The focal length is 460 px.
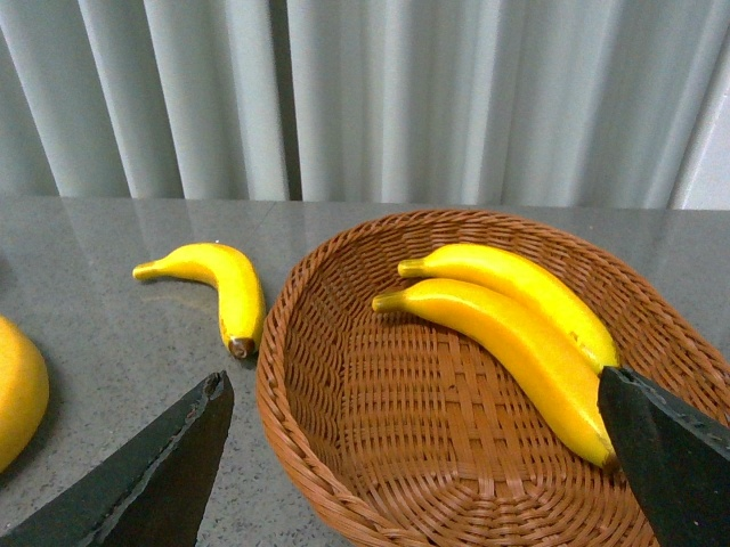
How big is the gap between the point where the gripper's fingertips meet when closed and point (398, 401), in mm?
205

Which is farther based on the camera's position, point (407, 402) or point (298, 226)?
point (298, 226)

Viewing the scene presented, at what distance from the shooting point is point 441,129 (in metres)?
0.609

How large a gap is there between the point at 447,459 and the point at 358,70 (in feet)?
1.606

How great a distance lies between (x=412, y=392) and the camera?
0.997ft

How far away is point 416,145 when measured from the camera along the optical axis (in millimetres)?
615

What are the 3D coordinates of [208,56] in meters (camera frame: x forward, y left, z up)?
(0.576, 0.201, 0.285)

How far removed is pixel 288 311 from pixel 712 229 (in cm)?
55.1

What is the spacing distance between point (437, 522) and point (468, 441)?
0.056m

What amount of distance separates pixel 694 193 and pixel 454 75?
0.353m

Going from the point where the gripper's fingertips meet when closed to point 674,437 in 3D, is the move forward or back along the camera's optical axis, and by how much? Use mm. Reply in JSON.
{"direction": "back", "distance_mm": 21}

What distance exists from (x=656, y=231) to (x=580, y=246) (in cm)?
25.8

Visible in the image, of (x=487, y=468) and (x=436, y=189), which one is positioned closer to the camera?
(x=487, y=468)

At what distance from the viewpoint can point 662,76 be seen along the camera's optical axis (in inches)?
21.33

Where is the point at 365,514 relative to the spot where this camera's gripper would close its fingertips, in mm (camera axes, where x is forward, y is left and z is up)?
(68, 8, -65)

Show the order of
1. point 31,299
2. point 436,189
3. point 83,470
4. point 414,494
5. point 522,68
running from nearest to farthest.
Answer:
point 414,494 → point 83,470 → point 31,299 → point 522,68 → point 436,189

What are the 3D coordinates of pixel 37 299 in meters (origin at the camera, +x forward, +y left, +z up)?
(0.425, 0.310, -0.019)

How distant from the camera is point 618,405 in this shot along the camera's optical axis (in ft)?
0.312

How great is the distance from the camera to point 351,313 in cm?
37.3

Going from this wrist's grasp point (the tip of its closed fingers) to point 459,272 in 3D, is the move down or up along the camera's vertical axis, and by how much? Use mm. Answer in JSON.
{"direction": "up", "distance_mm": 28}

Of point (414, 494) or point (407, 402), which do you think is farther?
point (407, 402)

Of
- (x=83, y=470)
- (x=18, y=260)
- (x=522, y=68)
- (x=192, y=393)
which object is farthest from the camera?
(x=522, y=68)

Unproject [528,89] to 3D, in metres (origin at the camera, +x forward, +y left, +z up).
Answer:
(0.571, -0.206, 0.240)

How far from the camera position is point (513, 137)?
1.988 feet

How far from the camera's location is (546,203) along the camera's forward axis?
2.097 feet

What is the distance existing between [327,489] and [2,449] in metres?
0.204

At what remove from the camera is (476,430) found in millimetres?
276
